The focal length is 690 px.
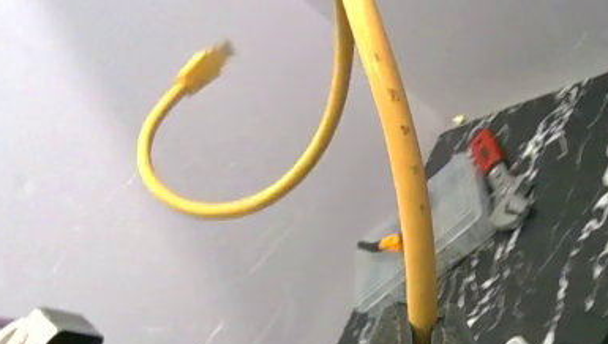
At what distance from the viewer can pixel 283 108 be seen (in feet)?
3.174

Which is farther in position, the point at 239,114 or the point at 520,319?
the point at 239,114

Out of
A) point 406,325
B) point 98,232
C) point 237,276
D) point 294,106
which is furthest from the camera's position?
point 294,106

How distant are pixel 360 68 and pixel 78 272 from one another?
1.569 ft

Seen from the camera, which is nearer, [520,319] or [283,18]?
[520,319]

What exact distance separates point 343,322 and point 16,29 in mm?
526

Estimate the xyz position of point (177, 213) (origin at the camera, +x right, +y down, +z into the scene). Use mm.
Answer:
(-151, 53, 884)

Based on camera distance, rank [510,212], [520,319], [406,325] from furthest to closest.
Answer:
[510,212] → [520,319] → [406,325]

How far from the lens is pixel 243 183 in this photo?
0.927 meters

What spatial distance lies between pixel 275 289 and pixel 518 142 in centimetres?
36.9

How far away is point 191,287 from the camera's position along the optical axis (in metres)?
0.873

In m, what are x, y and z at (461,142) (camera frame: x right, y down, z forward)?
(0.226, -0.042, 0.966)

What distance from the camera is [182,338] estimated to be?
85.7 cm

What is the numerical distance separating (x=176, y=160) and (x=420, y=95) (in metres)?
0.375

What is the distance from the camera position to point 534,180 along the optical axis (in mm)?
748

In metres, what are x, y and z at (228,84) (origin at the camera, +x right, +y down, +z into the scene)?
(-0.093, -0.112, 0.940)

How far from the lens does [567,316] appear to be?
1.863 feet

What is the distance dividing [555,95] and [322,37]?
350 millimetres

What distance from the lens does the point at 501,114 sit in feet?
3.016

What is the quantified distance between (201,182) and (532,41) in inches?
17.66

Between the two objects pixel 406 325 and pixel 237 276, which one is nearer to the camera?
pixel 406 325

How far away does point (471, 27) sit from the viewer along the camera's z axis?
85.9 centimetres

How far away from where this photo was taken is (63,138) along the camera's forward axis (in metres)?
0.846
